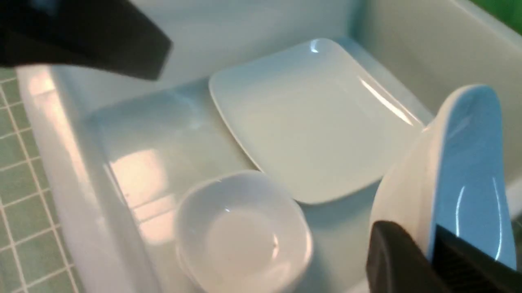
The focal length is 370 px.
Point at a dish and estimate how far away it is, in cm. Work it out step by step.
Location: (242, 230)
Edge pixels: (174, 231), (309, 231)
Apparent size = 309 - 174 = 135 px
Actual size ≈ 12.9 cm
Distance from the camera = focal length × actual size / apparent size = 370 × 12.9 / 135 = 35.4 cm
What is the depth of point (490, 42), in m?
0.449
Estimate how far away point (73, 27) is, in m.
0.128
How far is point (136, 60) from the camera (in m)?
0.156
